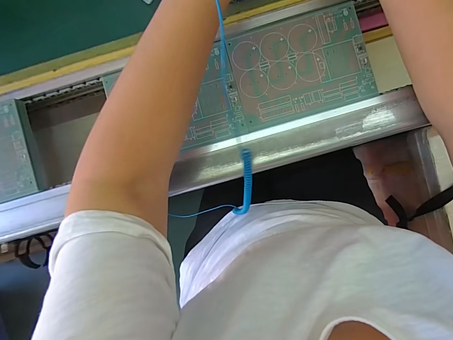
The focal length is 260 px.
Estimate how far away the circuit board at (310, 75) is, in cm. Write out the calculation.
Endpoints: (235, 85), (366, 48)
Actual size ≈ 17.2 cm
Size in pixels = √((366 - 235)² + (85 - 48)²) = 136 px
Depth = focal length · actual size / size in pixels = 260 · 17.2 / 136 = 32.9 cm
